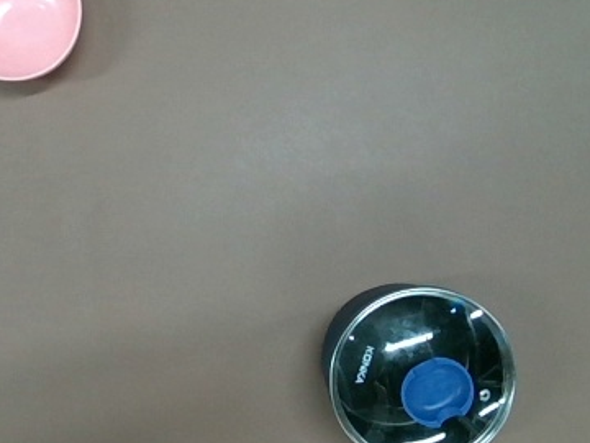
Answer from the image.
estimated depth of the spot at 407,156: 677 millimetres
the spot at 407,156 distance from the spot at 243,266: 202 millimetres
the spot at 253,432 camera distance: 661 millimetres
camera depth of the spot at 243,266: 661 millimetres
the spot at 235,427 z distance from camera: 659 millimetres
